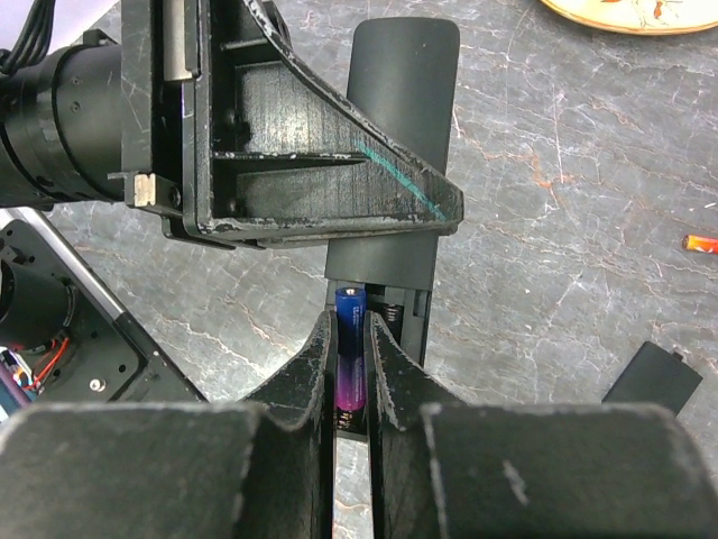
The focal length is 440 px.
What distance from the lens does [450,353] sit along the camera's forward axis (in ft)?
1.03

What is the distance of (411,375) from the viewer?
0.305ft

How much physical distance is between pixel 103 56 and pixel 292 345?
0.23 meters

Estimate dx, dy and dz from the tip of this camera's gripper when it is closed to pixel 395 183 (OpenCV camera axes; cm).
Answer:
(1.5, -4.6, -0.6)

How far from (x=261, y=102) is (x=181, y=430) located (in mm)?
137

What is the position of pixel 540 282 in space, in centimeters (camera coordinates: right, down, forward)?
(13.4, 0.9, 31.9)

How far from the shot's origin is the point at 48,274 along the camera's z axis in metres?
0.37

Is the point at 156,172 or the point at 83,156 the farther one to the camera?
the point at 83,156

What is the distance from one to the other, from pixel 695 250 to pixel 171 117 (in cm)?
34.6

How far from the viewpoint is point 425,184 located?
0.465ft

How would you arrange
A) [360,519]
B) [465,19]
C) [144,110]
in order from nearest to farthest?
[144,110]
[360,519]
[465,19]

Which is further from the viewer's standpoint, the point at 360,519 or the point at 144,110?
the point at 360,519

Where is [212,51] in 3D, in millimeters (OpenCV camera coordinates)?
(-46, -70, 139)

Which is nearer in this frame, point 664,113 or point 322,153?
point 322,153

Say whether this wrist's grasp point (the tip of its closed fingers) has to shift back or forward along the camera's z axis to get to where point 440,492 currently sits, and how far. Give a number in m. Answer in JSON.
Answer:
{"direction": "back", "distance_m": 0.108}

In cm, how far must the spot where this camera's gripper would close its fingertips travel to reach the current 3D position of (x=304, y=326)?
19.3

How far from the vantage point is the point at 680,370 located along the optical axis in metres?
0.28

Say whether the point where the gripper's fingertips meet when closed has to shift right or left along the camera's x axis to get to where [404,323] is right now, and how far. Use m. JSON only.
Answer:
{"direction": "right", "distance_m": 0.018}

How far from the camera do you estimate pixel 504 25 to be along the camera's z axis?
1.279ft

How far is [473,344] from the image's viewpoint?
314 millimetres

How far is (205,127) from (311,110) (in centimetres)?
3.5

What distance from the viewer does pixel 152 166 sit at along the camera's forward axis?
132mm

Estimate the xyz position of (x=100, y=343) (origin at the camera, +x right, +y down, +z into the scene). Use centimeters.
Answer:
(-20.5, 5.8, 34.7)

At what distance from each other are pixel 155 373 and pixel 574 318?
0.32 meters

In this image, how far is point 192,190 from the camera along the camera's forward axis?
0.444ft

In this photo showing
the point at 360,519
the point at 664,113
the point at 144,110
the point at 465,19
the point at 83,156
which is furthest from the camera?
the point at 465,19

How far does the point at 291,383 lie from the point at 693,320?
32.0cm
